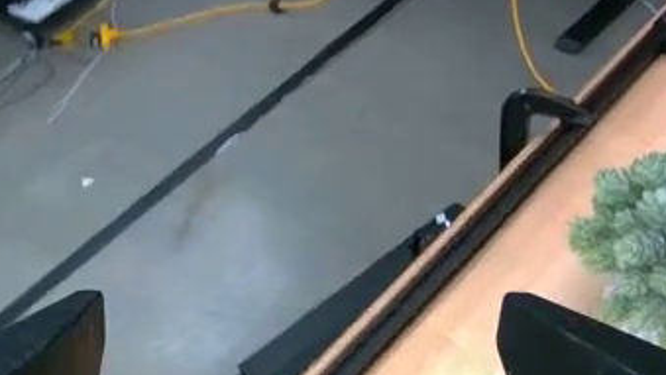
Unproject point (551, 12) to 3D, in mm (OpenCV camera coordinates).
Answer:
(730, -597, 2350)

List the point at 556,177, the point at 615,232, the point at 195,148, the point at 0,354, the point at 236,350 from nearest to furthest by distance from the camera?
1. the point at 0,354
2. the point at 615,232
3. the point at 556,177
4. the point at 236,350
5. the point at 195,148

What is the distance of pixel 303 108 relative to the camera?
85.51 inches

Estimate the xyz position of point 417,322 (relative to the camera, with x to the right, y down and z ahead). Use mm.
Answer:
(65, 109, 526)

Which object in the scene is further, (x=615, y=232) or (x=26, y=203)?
(x=26, y=203)

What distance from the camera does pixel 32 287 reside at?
1.742 metres

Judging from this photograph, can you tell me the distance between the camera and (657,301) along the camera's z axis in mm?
421

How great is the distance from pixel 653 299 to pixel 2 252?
1.894 meters

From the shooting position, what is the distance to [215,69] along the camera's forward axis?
2.423m

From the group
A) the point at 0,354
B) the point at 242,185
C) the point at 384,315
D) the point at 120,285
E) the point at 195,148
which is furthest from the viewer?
the point at 195,148

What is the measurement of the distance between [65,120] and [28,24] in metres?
0.717

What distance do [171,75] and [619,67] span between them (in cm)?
199.2

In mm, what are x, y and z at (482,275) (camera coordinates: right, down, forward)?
(120, 74, 553)

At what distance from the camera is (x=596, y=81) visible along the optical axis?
0.690m

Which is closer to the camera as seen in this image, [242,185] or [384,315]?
[384,315]

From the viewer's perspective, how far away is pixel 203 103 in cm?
228.7

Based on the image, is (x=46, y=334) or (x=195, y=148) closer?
(x=46, y=334)

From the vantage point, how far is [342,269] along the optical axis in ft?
5.477

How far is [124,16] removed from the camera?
9.400ft

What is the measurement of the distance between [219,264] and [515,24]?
4.405ft

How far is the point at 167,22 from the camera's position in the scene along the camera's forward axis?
9.035ft

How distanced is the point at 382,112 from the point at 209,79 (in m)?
0.706

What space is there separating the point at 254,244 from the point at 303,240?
13.8 centimetres
